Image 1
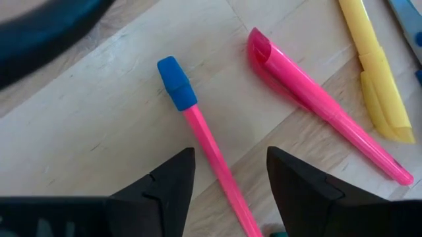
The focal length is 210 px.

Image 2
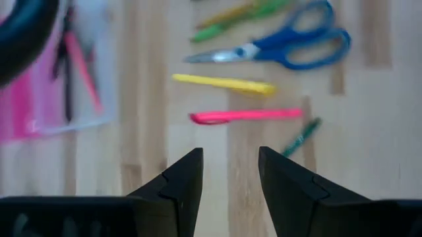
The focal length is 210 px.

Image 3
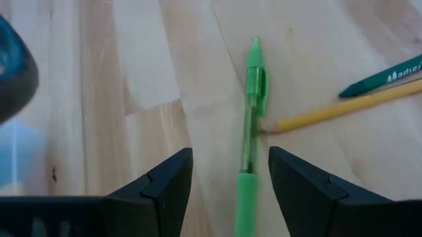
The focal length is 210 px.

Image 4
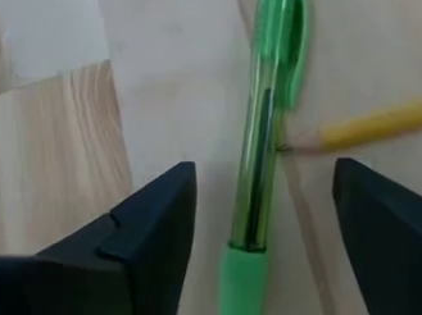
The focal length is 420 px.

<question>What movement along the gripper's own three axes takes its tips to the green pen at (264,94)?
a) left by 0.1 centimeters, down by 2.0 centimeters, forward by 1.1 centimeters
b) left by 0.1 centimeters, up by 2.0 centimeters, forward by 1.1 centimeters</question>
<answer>b</answer>
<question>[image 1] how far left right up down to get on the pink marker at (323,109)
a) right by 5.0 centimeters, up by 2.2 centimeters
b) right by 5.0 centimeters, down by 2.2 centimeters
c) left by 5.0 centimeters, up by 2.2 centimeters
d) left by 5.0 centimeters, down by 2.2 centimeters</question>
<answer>a</answer>
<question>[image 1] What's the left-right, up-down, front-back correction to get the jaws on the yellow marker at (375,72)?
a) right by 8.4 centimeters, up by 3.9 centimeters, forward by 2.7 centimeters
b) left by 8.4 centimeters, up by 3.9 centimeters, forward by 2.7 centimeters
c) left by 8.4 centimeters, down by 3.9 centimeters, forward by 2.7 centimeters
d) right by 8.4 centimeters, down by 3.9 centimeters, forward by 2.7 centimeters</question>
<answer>a</answer>
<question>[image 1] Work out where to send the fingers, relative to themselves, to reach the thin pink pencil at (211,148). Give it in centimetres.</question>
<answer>left by 1.1 centimeters, up by 0.7 centimeters, back by 0.2 centimeters</answer>
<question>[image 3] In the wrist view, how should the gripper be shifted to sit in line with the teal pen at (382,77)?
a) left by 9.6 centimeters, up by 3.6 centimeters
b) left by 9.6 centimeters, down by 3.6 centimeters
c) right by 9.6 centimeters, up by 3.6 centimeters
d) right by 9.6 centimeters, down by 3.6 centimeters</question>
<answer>c</answer>
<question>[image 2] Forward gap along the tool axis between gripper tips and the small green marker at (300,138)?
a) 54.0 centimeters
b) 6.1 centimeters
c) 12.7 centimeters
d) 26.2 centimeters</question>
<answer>c</answer>
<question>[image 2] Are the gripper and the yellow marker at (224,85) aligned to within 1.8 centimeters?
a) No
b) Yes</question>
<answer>b</answer>
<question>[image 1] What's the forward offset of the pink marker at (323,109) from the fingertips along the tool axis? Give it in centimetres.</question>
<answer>1.4 centimeters</answer>
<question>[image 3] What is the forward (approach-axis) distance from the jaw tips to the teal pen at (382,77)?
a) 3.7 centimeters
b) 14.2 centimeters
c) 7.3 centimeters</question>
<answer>a</answer>
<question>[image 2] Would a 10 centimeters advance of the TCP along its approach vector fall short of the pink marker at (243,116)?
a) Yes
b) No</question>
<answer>a</answer>
